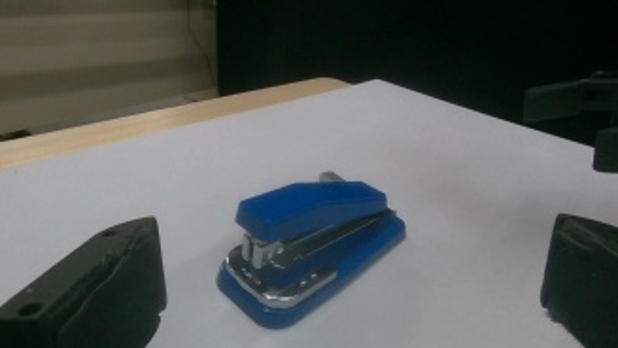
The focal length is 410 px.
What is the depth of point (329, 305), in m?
0.234
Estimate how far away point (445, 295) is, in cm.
25.1
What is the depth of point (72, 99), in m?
1.396
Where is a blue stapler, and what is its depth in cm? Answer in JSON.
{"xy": [322, 227], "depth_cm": 23.0}
